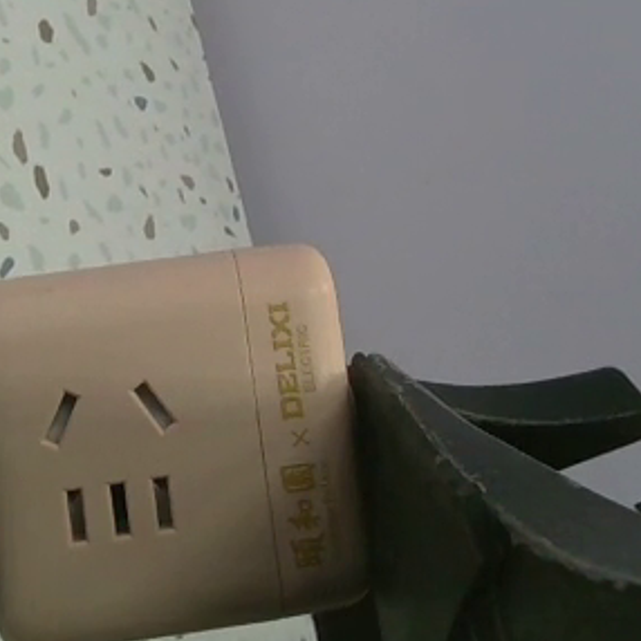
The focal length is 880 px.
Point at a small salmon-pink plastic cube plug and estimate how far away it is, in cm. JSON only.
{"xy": [135, 469], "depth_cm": 12.8}
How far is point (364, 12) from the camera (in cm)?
76.6
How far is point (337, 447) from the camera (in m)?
0.129
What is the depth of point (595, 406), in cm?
22.0
